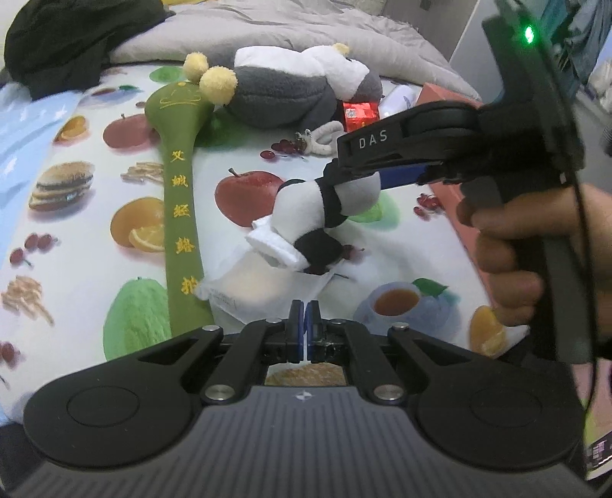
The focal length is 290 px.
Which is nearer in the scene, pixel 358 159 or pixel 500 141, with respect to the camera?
pixel 500 141

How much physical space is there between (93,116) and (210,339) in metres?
0.46

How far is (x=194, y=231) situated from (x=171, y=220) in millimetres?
23

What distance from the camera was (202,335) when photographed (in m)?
0.09

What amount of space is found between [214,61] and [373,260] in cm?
34.2

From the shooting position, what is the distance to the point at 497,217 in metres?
0.12

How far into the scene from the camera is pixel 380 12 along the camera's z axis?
1509 mm

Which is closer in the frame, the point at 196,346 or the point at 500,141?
the point at 196,346

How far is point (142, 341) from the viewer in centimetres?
18.6

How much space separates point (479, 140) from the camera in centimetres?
11.2

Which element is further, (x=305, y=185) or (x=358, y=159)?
(x=305, y=185)

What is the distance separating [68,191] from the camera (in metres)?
0.25

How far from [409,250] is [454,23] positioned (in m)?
2.10

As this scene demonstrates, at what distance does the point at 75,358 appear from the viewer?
15.9 centimetres

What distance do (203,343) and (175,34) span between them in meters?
0.68

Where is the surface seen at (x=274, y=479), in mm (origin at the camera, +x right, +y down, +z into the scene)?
(-5, 40, 35)

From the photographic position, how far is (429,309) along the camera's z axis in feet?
0.87

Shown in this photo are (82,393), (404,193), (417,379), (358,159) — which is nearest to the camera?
(82,393)

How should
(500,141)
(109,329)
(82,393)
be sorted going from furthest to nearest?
(109,329) > (500,141) > (82,393)

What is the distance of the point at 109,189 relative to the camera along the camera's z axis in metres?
0.26

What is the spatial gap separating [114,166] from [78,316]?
19.4 centimetres

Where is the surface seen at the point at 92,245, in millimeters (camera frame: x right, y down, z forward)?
(-205, 5, 221)

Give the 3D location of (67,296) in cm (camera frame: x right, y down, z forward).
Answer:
(-21.0, 4.9, 18.5)
